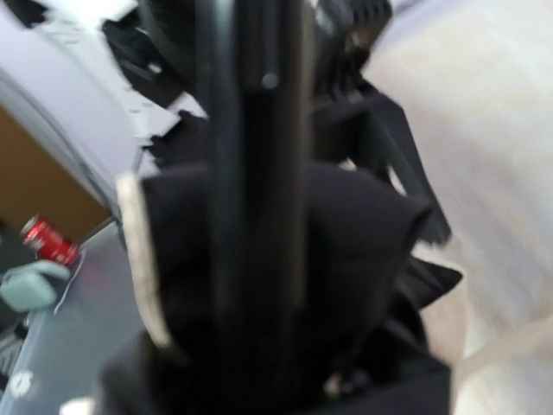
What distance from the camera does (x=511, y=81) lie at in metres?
0.446

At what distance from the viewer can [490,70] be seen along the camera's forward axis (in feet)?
1.588

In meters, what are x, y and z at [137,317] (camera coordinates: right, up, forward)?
(-0.177, -0.145, 0.559)

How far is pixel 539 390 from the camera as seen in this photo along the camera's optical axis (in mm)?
232

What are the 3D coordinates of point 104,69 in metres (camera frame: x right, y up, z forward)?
(-0.193, 0.158, 0.475)

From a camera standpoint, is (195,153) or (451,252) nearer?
(451,252)

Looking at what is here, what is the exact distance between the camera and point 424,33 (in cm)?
65.9

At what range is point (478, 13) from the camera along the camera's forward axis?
60.1 centimetres

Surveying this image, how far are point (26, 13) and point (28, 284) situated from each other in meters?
0.498

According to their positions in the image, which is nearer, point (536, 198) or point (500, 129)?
point (536, 198)

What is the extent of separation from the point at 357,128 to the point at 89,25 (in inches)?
9.73

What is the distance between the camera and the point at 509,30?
0.520 metres

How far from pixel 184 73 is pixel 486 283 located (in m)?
0.261

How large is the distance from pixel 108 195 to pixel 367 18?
735 mm

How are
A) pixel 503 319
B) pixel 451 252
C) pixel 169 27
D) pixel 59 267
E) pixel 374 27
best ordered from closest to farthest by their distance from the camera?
pixel 374 27, pixel 169 27, pixel 503 319, pixel 451 252, pixel 59 267

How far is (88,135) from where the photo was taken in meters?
0.749

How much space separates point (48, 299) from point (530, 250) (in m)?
0.756

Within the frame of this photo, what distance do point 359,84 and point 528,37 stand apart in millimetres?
390

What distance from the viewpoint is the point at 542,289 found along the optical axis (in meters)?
0.276

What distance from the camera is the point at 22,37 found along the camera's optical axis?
2.106 ft

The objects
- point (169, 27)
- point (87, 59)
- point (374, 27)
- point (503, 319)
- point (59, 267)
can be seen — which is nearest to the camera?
point (374, 27)

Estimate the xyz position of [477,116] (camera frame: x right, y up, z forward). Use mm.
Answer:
(220, 98, 442)

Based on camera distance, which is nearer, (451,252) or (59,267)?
(451,252)
